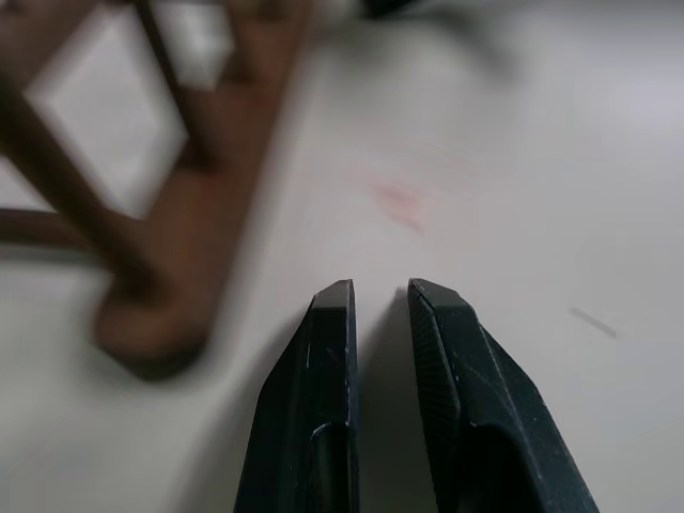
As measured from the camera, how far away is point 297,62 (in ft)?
0.502

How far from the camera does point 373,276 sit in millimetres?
108

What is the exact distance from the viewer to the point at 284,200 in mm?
118

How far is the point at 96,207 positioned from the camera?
0.067 m

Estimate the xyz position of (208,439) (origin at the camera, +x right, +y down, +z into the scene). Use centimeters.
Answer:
(-2.7, 3.7, 8.6)

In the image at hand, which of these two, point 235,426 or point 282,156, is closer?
point 235,426

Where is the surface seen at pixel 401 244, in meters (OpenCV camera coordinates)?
(0.016, -0.004, 0.113)

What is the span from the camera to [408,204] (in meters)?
0.121

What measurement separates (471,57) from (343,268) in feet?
0.354

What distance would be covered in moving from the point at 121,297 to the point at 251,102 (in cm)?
7.0

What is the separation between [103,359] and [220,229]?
39 millimetres

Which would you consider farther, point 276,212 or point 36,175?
point 276,212

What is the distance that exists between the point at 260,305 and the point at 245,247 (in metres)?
0.017

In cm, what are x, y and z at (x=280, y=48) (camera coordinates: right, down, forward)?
(-2.1, -7.4, 14.9)

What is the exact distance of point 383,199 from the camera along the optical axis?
0.399 feet

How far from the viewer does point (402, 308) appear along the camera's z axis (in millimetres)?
103

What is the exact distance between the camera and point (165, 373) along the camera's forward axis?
0.300 feet

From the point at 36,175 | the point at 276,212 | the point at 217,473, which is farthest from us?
the point at 276,212

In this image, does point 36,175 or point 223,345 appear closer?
point 36,175

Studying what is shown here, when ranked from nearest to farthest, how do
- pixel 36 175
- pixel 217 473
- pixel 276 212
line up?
pixel 36 175 → pixel 217 473 → pixel 276 212

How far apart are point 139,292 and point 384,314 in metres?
0.055

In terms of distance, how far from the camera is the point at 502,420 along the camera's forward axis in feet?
0.196
